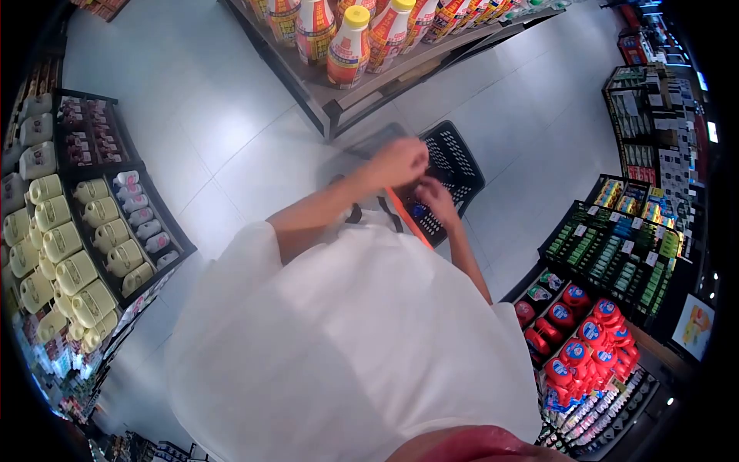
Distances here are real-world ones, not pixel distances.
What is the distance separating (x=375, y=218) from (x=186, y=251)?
140.7 cm

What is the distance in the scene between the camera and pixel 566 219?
67.21 inches

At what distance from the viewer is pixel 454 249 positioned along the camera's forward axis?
19.55 inches

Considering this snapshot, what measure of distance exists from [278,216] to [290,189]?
1.059 m

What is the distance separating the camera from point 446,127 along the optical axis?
3.292ft

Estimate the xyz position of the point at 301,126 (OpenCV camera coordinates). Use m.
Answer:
(-0.362, -0.535, 1.305)

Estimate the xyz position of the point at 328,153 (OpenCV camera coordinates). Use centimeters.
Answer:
(-20.8, -38.2, 137.9)

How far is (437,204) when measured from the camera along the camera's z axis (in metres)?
0.525

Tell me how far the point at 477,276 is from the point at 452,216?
0.147m

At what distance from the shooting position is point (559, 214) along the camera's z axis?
172.9cm

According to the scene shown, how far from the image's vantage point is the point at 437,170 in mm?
1362

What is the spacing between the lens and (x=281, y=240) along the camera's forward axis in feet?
1.290

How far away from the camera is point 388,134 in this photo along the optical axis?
4.839ft

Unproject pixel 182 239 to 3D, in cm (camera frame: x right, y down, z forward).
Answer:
(-120.0, 14.4, 124.7)

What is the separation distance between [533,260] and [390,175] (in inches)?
84.74

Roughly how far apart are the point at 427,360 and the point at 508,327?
8.40 inches

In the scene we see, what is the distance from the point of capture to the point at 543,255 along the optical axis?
1732 mm
